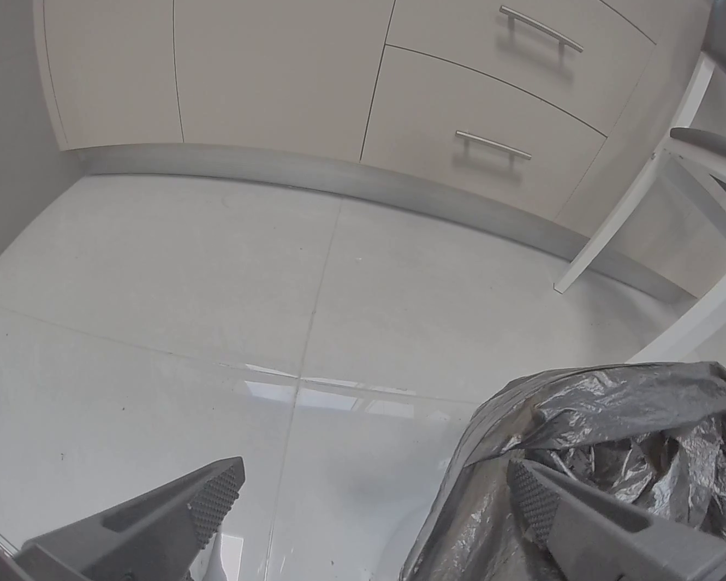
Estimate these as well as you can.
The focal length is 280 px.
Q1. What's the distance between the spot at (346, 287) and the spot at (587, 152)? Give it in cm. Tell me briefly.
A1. The Euclidean distance from the spot at (346, 287) to the spot at (587, 152) measures 55 cm.

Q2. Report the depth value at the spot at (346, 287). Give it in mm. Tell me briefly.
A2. The spot at (346, 287) is at a depth of 461 mm.

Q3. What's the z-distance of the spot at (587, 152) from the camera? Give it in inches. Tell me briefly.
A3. In camera coordinates, the spot at (587, 152) has a depth of 18 in.

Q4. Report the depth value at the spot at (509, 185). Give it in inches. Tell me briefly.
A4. The estimated depth of the spot at (509, 185) from the camera is 21 in.

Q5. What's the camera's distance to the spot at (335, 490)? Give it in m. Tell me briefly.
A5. From the lens, the spot at (335, 490) is about 0.25 m away.

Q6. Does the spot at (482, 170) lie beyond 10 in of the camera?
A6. Yes

